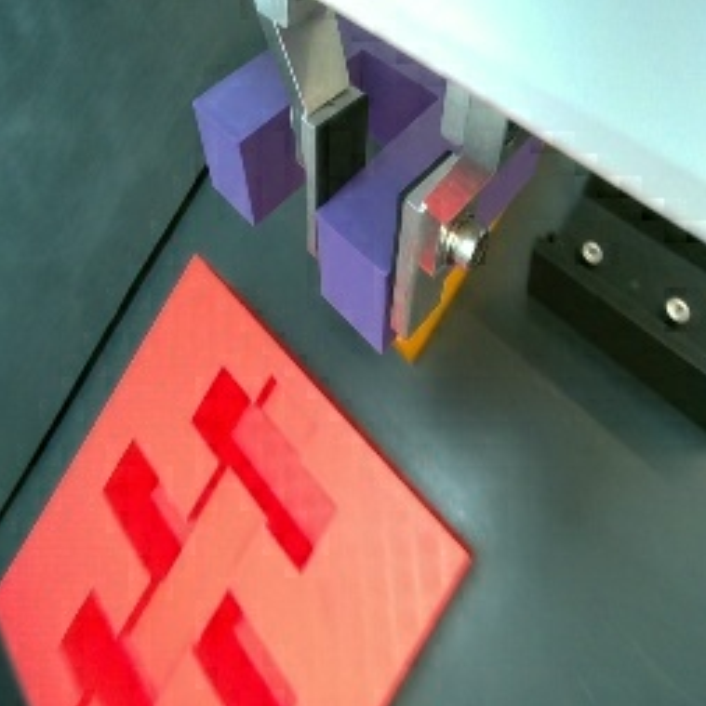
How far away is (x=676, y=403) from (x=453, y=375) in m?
0.121

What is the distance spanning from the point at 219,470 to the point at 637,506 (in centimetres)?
24.1

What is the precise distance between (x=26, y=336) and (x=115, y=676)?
0.226 m

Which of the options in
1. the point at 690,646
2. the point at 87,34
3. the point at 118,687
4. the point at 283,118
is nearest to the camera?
the point at 283,118

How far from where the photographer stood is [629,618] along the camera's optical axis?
0.231 m

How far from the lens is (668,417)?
24.6 cm

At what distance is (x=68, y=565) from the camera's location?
28.1cm

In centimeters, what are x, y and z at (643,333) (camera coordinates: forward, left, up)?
(21.8, -14.4, 0.7)

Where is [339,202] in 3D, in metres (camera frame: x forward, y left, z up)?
(0.149, 0.005, 0.038)

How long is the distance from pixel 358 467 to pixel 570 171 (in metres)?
0.206

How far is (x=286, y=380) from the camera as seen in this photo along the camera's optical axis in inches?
10.32

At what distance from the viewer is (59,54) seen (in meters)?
0.332

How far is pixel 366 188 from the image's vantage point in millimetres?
152

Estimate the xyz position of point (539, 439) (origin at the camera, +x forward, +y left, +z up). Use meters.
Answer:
(0.263, -0.112, -0.039)

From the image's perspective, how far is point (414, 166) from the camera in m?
0.156

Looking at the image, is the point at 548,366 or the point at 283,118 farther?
the point at 548,366

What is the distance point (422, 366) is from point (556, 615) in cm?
13.2

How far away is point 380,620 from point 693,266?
0.230 metres

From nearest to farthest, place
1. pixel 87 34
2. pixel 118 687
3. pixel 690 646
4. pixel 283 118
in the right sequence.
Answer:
1. pixel 283 118
2. pixel 690 646
3. pixel 118 687
4. pixel 87 34

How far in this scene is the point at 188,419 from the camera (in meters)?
0.277

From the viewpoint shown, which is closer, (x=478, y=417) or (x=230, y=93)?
(x=230, y=93)

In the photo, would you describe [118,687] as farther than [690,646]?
Yes

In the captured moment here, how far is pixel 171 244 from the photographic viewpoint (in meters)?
0.389
